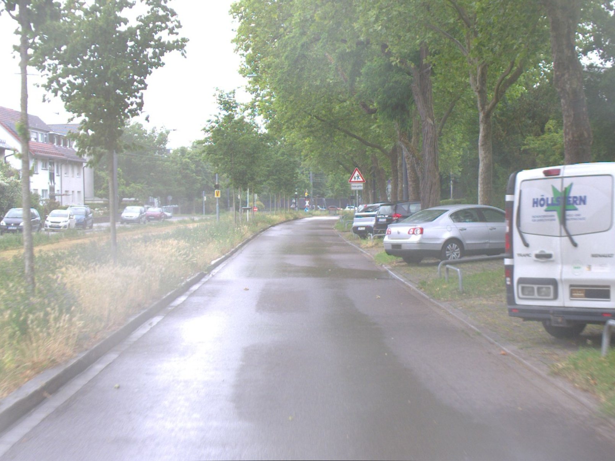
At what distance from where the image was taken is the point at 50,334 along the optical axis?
12.2 meters

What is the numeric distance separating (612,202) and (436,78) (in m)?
36.8

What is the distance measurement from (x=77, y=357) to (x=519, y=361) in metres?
4.51

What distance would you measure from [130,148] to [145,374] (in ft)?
34.0

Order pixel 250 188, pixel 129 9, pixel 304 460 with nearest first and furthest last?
pixel 304 460 < pixel 129 9 < pixel 250 188

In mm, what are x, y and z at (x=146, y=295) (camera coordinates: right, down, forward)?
(-2185, 873, 17846)

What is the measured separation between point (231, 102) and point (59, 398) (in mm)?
54811

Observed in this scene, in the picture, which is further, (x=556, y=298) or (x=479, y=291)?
(x=479, y=291)

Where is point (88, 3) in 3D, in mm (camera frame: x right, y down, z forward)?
(-3652, -3762, 21912)

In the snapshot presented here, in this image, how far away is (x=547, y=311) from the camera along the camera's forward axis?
1415cm

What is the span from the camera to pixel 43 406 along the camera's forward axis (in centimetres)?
979

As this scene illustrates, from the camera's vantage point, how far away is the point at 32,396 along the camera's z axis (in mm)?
9911

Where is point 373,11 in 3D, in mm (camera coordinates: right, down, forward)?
(1731, -5668, 34322)

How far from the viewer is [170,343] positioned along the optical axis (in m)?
14.6

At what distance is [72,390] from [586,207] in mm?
5823

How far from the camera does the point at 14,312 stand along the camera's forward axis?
13.9 metres

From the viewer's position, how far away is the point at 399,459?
8089 mm

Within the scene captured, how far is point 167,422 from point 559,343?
6.46 meters

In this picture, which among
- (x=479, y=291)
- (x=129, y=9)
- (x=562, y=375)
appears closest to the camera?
(x=562, y=375)

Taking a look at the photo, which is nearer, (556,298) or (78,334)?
(78,334)

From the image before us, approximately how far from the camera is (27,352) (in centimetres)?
1155

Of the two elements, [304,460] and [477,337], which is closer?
[304,460]

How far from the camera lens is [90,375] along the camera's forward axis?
1181 cm
